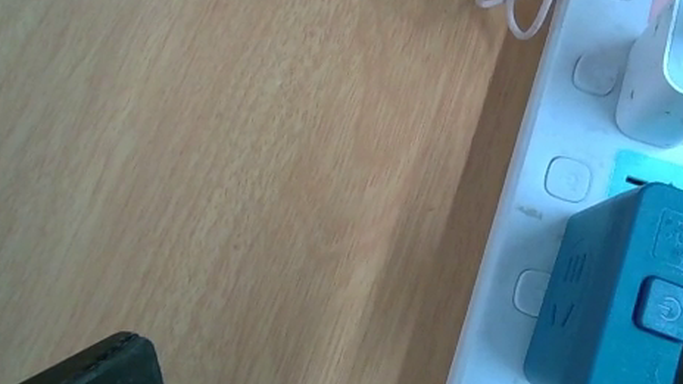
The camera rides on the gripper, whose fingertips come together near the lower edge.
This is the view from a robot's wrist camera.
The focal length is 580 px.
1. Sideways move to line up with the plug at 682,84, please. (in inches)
right: 3.0 inches
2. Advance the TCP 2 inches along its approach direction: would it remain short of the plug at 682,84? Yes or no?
yes
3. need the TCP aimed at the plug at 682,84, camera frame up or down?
up
